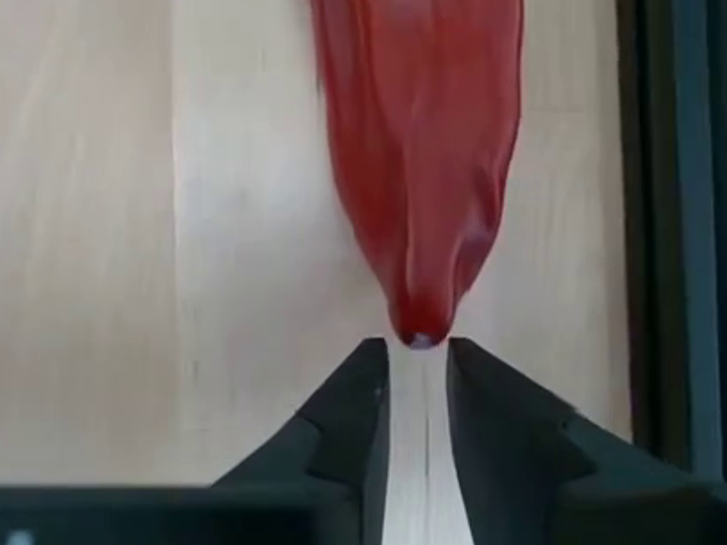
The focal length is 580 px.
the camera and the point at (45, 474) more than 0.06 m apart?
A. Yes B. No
A. Yes
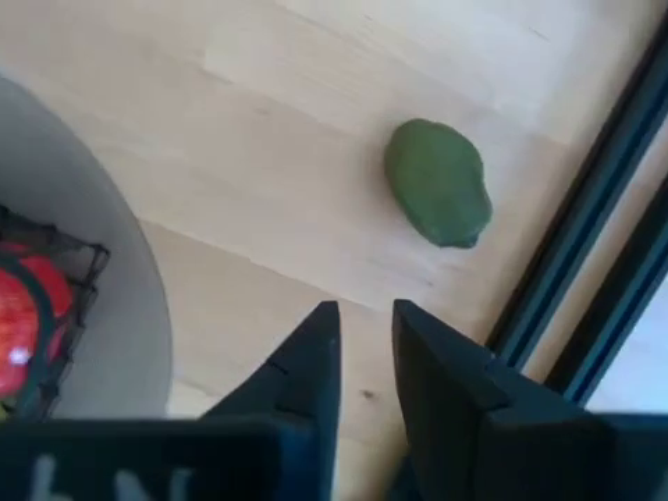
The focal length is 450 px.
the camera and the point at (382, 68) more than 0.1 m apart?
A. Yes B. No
A. Yes
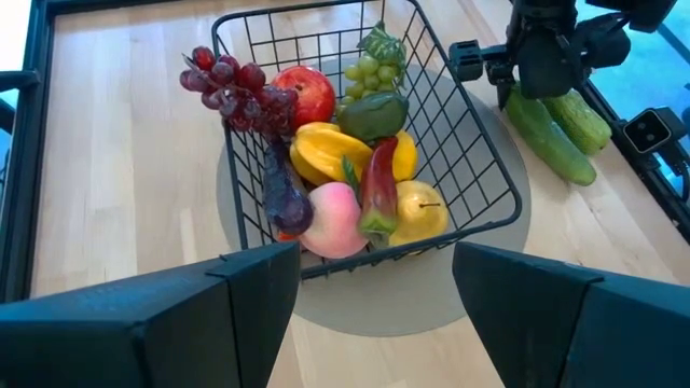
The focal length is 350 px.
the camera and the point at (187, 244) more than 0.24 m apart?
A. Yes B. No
A. Yes
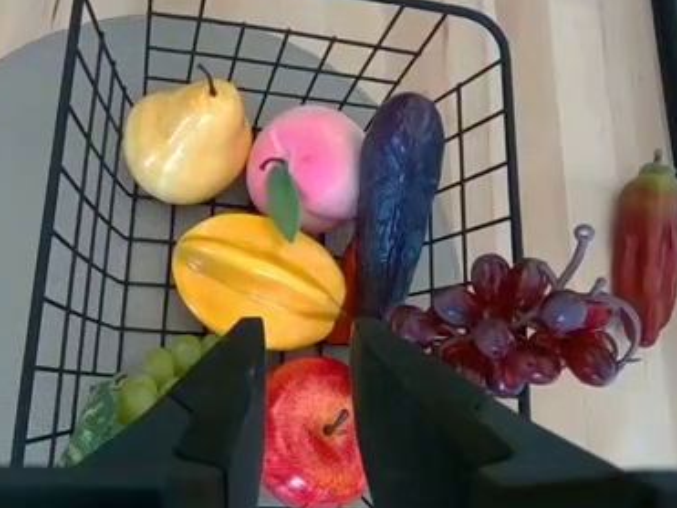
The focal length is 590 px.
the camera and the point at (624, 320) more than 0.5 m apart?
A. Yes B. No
B. No
